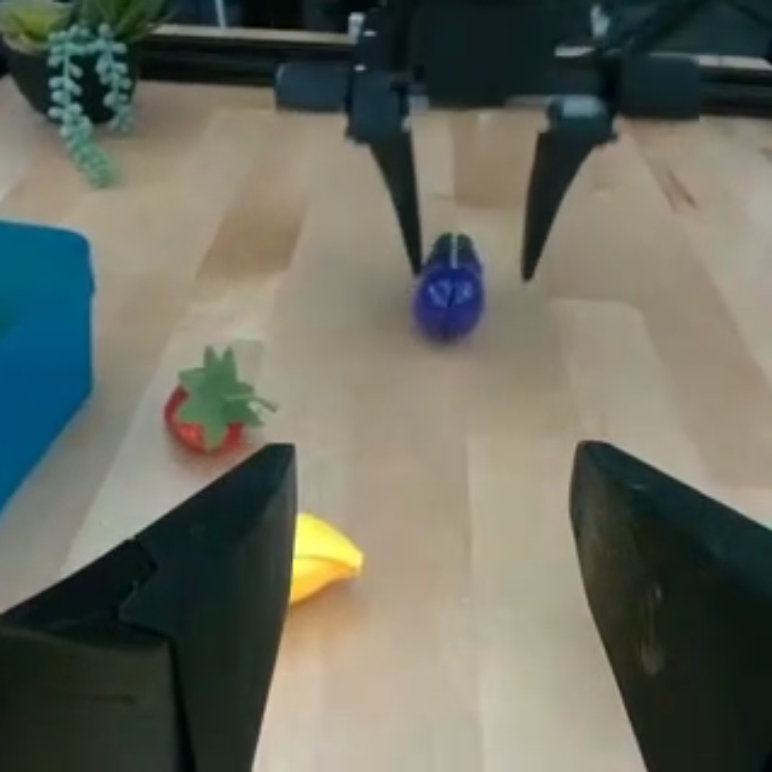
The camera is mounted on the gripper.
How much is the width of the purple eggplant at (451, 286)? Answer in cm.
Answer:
3.0
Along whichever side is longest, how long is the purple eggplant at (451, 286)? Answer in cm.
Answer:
5.4
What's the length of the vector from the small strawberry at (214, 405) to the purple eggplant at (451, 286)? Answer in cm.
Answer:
12.7
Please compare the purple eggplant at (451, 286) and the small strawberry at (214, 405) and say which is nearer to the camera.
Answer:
small strawberry
